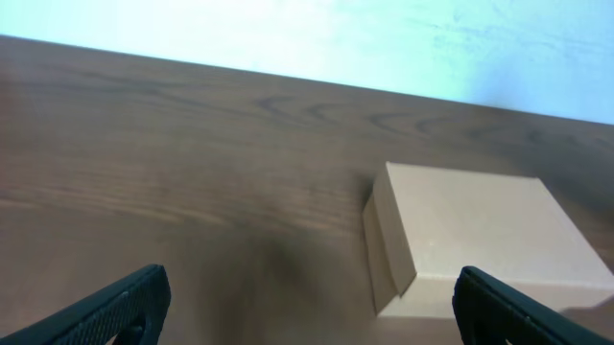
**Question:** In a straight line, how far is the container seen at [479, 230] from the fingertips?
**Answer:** approximately 0.255 metres

